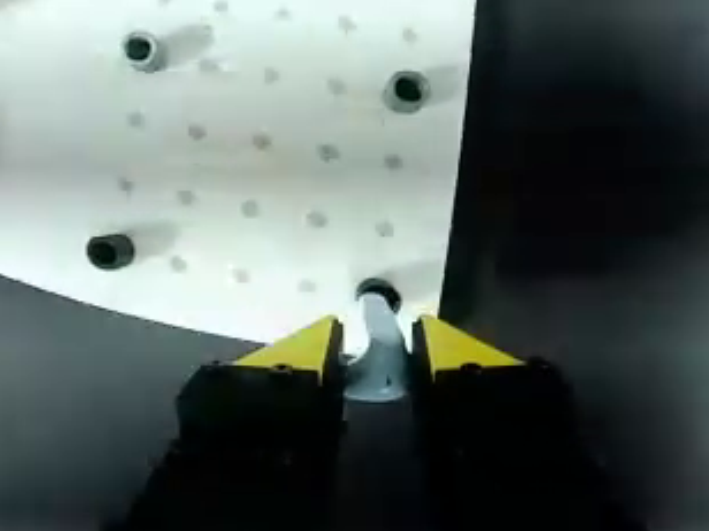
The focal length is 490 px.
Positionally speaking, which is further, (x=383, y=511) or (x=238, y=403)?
(x=383, y=511)

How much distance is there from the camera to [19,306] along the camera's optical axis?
0.145m

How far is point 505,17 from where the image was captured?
14.5 centimetres

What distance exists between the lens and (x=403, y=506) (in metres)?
0.165

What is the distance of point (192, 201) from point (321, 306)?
0.162ft

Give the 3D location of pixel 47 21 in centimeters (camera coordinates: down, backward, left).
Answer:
(-7.4, -12.6, 10.7)

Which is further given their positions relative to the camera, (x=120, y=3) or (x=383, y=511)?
(x=383, y=511)

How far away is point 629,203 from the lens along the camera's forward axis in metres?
0.157

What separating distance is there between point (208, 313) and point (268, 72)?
0.075 meters

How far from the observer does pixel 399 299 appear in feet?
0.476

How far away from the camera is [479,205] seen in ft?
0.501

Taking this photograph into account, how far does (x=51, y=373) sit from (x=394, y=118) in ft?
0.491

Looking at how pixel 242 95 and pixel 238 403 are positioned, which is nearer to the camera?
pixel 238 403

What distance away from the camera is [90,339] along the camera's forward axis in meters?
0.149

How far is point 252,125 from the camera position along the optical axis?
13.7cm

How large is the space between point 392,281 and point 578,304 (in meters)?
0.069

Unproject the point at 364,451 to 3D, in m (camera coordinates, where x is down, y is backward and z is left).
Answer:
(0.065, -0.161, -0.002)
